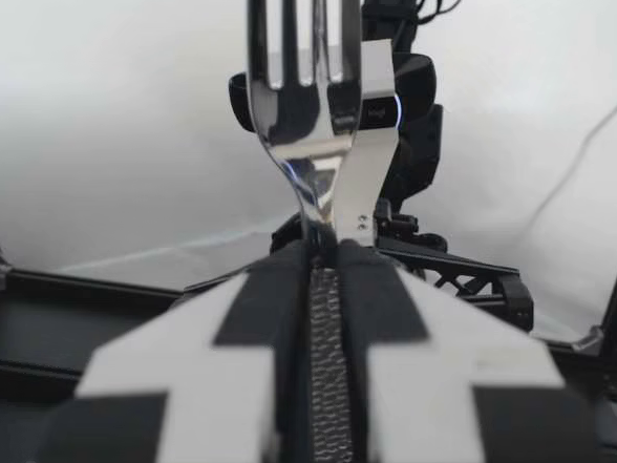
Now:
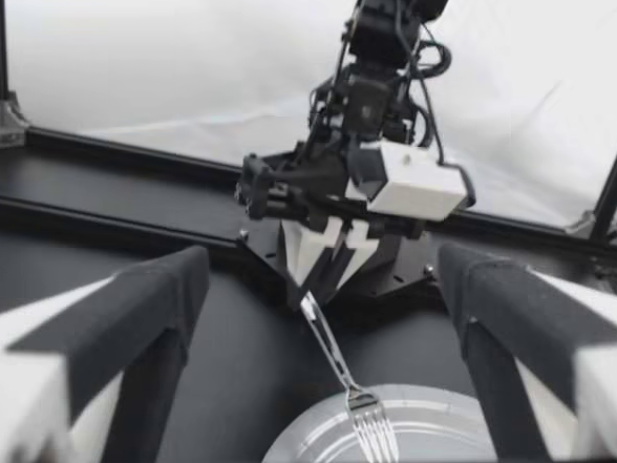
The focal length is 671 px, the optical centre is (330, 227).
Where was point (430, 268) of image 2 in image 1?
hidden
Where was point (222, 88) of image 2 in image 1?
[210, 211]
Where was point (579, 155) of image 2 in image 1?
[581, 264]
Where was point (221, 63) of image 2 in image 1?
[208, 187]
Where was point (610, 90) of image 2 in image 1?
[606, 199]
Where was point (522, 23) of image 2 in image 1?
[510, 136]
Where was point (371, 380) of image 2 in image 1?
out of view
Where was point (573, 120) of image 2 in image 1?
[571, 229]
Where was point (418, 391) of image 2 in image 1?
out of view
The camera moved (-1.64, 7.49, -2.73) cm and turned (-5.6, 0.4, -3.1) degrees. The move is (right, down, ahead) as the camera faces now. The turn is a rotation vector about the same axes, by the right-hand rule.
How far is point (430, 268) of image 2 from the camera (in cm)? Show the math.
Match in image 1: hidden, so can't triangulate
Estimated depth ~ 68.4 cm
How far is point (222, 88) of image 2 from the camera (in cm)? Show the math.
Match in image 1: (210, 211)
Lens distortion: small
Corrected for the turn = (210, 211) rotated by (5.6, -0.4, 3.1) degrees = (207, 138)
Disparity in y = 138 - 88 = 50 px
Pixels from centre = 138 - 227 = -89 px
Depth = (focal length * move down - pixels from centre * move ahead) / disparity = (671 * 7.49 - (-89) * (-2.73)) / 50 = (5025.79 - 242.97) / 50 = 4782.82 / 50 = 95.7 cm
